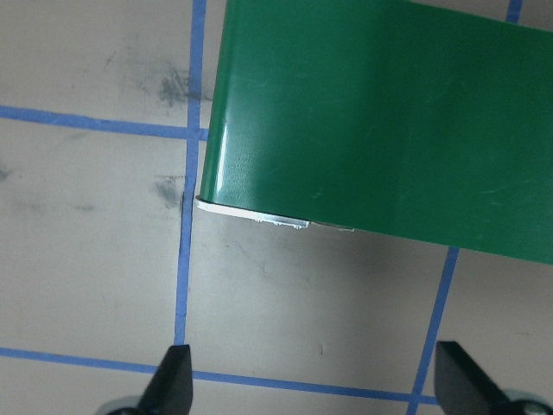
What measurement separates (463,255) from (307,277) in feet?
0.47

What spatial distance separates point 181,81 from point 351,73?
5.64 inches

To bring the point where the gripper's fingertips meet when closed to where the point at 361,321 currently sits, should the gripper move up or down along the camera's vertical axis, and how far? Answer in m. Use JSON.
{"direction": "down", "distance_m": 0.050}

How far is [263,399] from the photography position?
15.83 inches

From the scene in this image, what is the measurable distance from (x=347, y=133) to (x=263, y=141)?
5.6 cm

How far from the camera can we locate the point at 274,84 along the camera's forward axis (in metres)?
0.26

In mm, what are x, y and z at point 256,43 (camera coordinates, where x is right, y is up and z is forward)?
(-15, 103, 253)

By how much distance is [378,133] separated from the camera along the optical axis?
265mm

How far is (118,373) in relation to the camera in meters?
0.40

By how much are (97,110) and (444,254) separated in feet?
1.07

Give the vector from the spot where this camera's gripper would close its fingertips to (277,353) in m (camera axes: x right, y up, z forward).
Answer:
(-0.014, -0.084, 0.228)

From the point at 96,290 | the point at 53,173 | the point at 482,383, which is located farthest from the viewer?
the point at 96,290

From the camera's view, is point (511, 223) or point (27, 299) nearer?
point (511, 223)

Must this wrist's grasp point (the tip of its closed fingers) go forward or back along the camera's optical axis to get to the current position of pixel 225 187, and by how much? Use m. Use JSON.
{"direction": "forward", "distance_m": 0.113}

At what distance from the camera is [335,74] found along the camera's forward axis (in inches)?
10.11

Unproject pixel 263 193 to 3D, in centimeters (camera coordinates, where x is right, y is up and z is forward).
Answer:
(-1.1, 0.9, 27.4)

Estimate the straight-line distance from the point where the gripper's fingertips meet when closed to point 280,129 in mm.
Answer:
152

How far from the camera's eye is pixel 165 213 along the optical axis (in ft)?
1.16

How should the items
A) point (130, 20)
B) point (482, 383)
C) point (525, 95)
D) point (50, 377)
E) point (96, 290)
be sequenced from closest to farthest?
point (482, 383) → point (525, 95) → point (130, 20) → point (96, 290) → point (50, 377)

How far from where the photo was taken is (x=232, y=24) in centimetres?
25.0

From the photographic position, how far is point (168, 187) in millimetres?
347

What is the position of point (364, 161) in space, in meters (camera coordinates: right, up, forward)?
(0.056, 0.031, 0.269)

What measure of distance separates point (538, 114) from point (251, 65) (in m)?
0.19

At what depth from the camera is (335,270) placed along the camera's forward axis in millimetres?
366

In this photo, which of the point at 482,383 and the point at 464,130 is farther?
the point at 464,130

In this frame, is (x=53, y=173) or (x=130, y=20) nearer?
(x=130, y=20)

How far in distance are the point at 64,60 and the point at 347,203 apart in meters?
0.25
